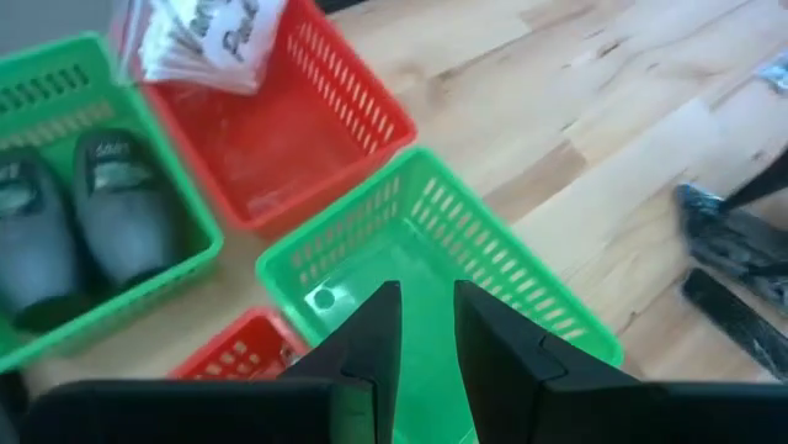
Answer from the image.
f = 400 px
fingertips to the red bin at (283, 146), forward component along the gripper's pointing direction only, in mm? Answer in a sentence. Counting only the direction the gripper points, the red bin at (283, 146) is ahead of the jaw tips by 178 millimetres.
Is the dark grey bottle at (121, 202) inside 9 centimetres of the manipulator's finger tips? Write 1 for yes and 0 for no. 0
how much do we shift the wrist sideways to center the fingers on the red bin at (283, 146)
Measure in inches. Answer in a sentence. The horizontal offset in the image from the tool tip to the red bin at (283, 146) is 3.5 inches to the left.
